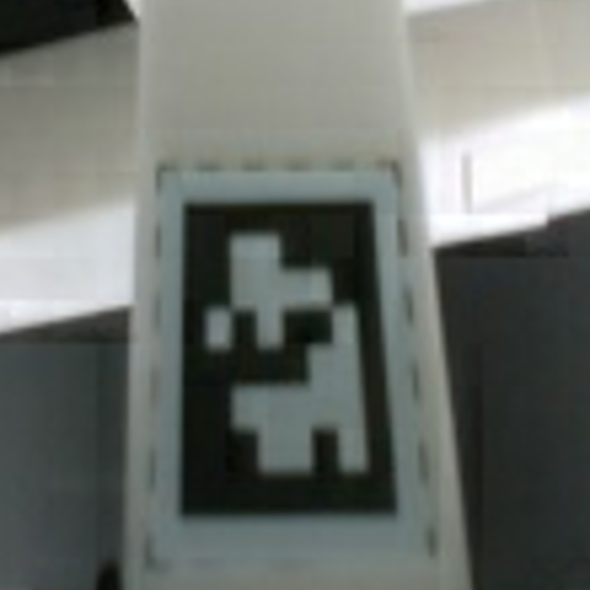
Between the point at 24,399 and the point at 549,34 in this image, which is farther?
the point at 24,399

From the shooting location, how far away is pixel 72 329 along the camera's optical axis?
0.812ft

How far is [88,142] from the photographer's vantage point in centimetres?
17.8

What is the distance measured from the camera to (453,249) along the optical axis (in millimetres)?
234

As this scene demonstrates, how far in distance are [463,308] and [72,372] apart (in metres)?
0.118

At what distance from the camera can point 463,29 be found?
0.536ft

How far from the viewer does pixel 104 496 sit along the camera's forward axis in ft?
0.966

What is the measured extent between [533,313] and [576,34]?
0.094m

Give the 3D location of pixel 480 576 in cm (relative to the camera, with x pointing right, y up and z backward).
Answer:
(7.0, -6.0, -33.2)

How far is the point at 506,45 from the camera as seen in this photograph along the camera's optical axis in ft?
0.534

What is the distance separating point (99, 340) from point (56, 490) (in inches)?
2.26

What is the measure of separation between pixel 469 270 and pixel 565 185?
0.067 metres

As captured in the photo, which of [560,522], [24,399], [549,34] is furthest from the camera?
[560,522]

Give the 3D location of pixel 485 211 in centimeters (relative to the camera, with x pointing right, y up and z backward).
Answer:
(3.9, 1.0, -17.5)

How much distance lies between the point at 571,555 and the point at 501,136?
18.4cm

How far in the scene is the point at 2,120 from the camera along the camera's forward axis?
0.603 ft

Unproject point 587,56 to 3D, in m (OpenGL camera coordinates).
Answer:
(0.054, 0.025, -0.162)

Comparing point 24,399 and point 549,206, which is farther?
point 24,399

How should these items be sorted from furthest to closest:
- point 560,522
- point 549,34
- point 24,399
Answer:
point 560,522
point 24,399
point 549,34

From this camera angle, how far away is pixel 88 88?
18.3 cm

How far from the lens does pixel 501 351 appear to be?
0.848 ft
